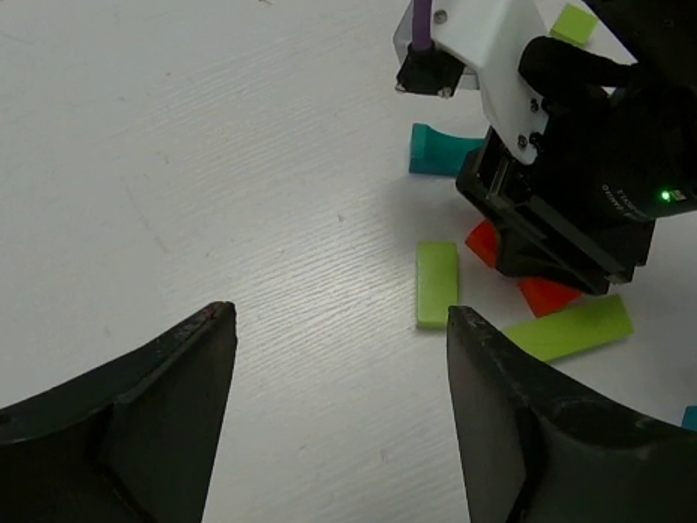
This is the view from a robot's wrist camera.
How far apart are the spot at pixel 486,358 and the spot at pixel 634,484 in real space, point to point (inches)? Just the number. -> 2.2
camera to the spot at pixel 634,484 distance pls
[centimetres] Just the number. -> 4.7
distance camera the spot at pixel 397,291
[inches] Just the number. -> 14.9
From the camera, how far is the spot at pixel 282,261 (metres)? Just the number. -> 0.385
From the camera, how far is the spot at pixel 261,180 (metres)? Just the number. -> 0.398
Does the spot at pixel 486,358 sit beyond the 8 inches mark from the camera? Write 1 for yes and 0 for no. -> 0
